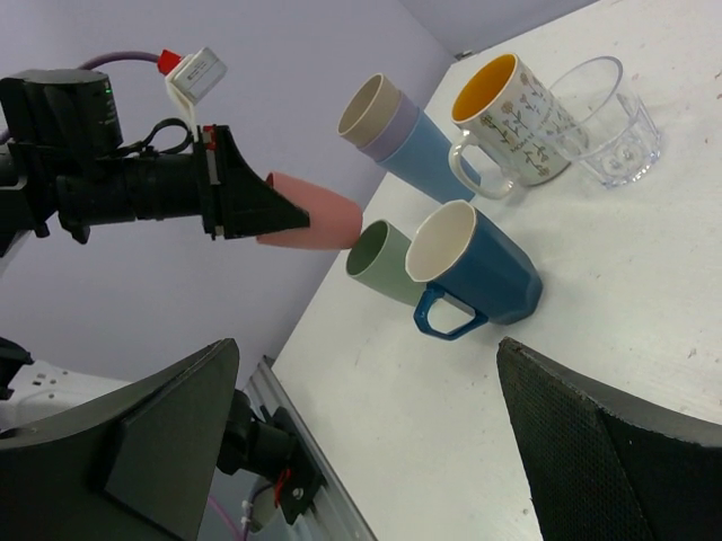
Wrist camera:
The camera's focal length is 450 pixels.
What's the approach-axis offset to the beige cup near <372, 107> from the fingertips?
About 380 mm.
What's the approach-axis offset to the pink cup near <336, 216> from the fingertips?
About 266 mm.
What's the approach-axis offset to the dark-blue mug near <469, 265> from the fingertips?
About 152 mm.
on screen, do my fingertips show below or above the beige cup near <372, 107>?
Below.
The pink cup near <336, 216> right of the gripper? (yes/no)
No.
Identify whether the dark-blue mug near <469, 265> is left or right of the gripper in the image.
Right.
